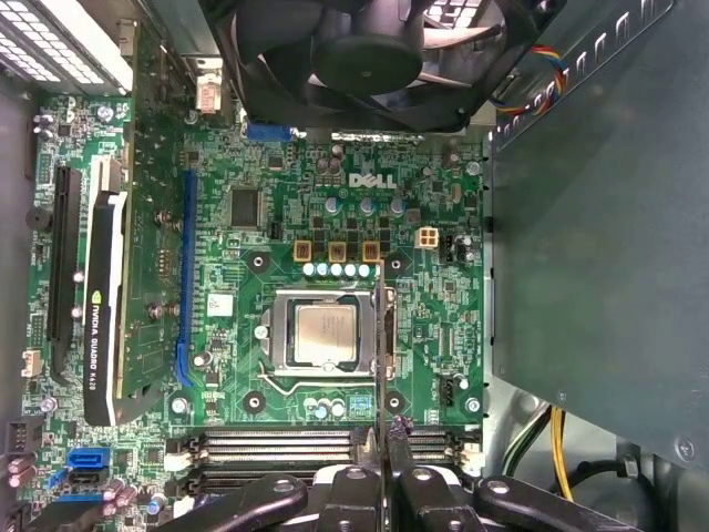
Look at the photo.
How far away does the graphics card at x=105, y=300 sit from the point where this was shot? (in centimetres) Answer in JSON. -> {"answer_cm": 16}
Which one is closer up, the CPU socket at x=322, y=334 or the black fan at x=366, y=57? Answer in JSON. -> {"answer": "black fan"}
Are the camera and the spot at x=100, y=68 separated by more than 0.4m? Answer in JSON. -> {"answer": false}
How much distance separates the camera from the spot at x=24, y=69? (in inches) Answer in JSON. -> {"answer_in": 8}
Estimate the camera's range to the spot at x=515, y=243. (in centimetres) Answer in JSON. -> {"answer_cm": 23}
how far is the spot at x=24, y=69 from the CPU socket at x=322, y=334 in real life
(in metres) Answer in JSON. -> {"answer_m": 0.20}
